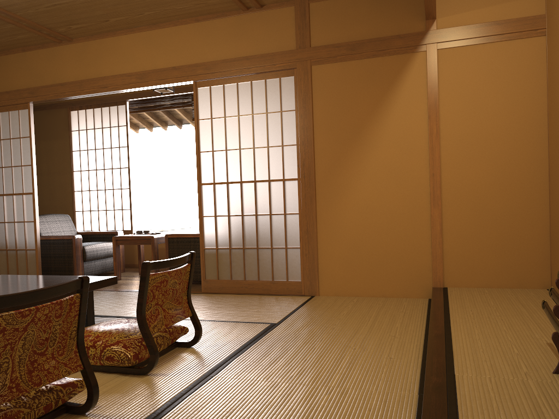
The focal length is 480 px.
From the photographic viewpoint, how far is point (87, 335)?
2.46 m

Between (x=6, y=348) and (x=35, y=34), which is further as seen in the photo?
(x=35, y=34)

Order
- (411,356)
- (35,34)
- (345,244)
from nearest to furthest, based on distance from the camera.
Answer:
(411,356) → (345,244) → (35,34)

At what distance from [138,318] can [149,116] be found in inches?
241

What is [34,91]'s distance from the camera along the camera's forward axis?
4943 millimetres

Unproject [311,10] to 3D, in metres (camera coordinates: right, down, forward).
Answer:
(0.27, -1.74, 4.03)

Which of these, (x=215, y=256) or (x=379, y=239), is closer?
(x=379, y=239)

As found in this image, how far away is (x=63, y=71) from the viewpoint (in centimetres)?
484

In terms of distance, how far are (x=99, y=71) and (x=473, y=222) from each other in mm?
3697

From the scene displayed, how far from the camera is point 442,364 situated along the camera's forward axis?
80.2 inches

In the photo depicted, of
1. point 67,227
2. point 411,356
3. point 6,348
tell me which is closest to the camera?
point 6,348

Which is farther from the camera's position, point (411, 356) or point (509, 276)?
point (509, 276)

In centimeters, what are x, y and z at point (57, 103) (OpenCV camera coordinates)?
(-318, -165, 693)

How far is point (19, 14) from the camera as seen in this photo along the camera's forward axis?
13.6 ft

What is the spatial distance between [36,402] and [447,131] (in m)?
3.23

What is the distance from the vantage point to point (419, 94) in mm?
3787

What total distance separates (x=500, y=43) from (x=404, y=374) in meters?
2.67

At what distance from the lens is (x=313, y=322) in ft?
10.6

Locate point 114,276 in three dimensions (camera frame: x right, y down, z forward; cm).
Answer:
(-108, 38, 317)

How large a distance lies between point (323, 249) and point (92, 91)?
2.74m

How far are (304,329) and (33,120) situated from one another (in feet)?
12.5

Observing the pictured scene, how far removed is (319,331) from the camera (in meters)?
2.99

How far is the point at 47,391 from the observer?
1824 mm
